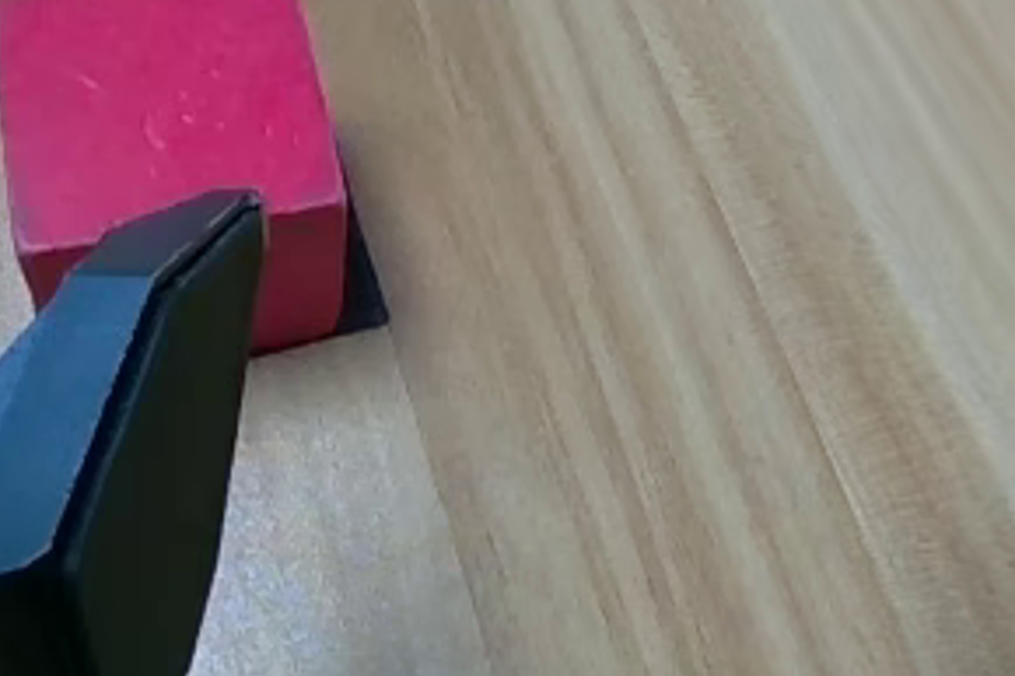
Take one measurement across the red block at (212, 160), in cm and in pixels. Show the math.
Real size: about 3.9 cm
Endpoints: (7, 185), (333, 146)
Size in pixels = sqrt((333 - 7)^2 + (185 - 146)^2) = 328 px
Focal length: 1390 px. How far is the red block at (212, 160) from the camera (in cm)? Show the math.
Depth = focal length * real size / size in pixels = 1390 * 3.9 / 328 = 16.5 cm
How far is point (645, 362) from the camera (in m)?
0.209
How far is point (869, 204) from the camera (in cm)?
23.0
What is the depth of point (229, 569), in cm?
18.4
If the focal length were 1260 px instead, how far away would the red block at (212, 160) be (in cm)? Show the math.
Depth = focal length * real size / size in pixels = 1260 * 3.9 / 328 = 15.0 cm
